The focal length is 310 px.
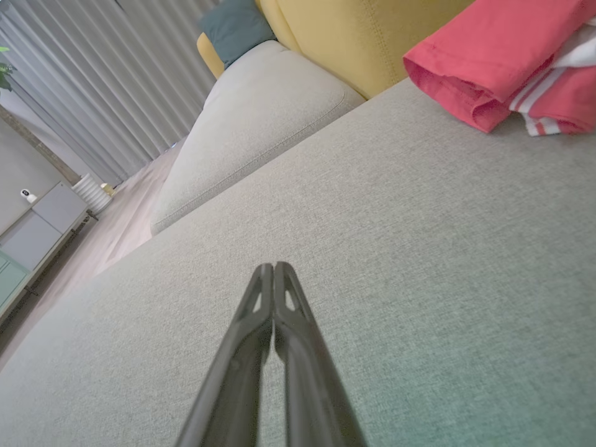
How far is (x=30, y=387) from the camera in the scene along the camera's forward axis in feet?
1.038

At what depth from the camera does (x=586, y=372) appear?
4.60 inches

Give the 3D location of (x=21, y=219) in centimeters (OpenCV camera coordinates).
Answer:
(-216.8, -4.1, 218.9)

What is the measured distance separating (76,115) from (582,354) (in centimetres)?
445.3

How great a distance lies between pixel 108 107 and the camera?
11.234ft

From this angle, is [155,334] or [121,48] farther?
[121,48]

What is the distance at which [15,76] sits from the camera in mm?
3113

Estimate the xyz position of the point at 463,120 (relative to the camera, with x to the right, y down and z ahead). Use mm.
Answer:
(124, -77, 247)

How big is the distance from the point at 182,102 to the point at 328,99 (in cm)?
339.2

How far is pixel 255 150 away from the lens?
628mm

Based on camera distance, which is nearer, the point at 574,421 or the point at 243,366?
the point at 243,366

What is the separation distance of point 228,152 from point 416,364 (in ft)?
1.991

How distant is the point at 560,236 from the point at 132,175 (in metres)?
4.394

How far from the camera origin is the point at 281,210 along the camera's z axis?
0.959ft

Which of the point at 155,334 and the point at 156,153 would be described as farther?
the point at 156,153

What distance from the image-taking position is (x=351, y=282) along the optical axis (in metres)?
0.193

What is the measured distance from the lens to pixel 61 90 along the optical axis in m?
3.264

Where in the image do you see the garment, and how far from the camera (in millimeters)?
(499, 61), 199 millimeters
